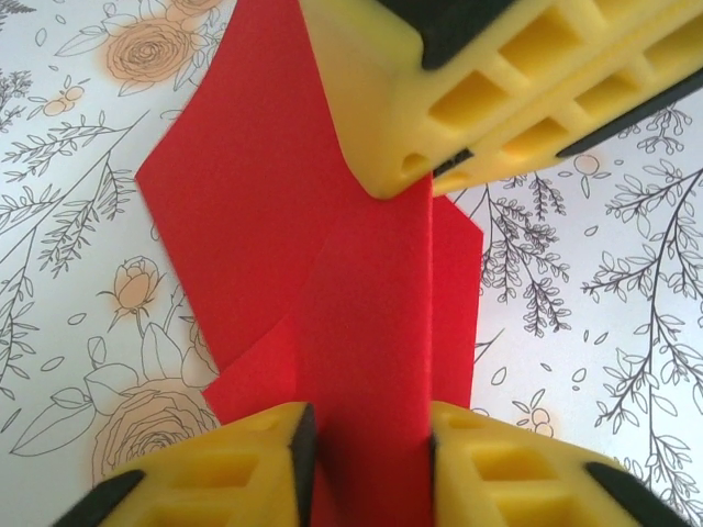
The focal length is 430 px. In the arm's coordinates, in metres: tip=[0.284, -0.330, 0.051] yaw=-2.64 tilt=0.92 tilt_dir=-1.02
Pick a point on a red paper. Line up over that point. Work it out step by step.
Red paper: pixel (247, 202)
Where the gripper would land: (363, 420)
Gap right in the picture: about -0.037 m
Gap up in the picture: about 0.069 m
Picture right, in the arm's axes = (cos(yaw), sin(yaw)) = (cos(-2.64), sin(-2.64)) = (-0.877, -0.481)
Picture up, in the arm's axes = (-sin(yaw), cos(yaw)) = (0.481, -0.877)
Move = gap right * picture right + gap up * picture up = -0.037 * (-0.877, -0.481) + 0.069 * (0.481, -0.877) = (0.066, -0.043) m
Target = tip + move = (0.284, -0.330) + (0.066, -0.043) = (0.350, -0.373) m
Distance to move = sqrt(0.066^2 + (-0.043)^2) = 0.079 m
Lined up before moving (within 0.02 m)? 0.079 >= 0.02, so no
